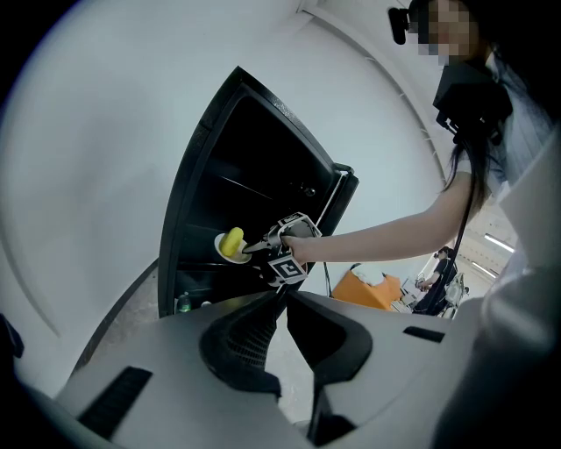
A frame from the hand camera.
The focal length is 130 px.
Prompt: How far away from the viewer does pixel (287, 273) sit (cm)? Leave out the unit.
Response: 24.9

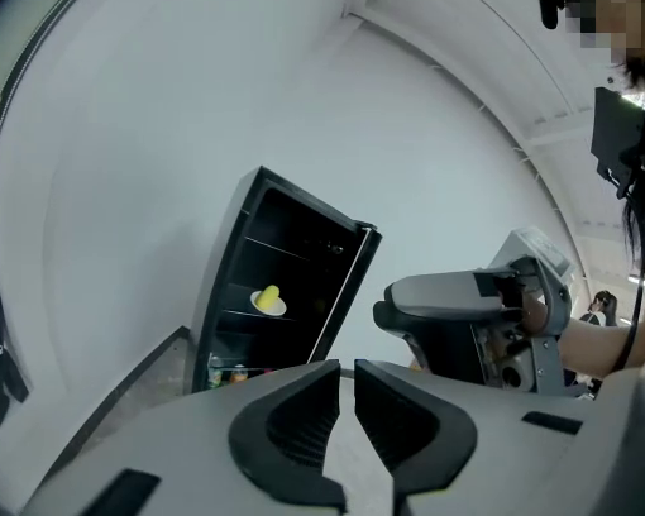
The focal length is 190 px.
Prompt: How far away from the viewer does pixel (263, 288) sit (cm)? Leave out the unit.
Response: 78.5

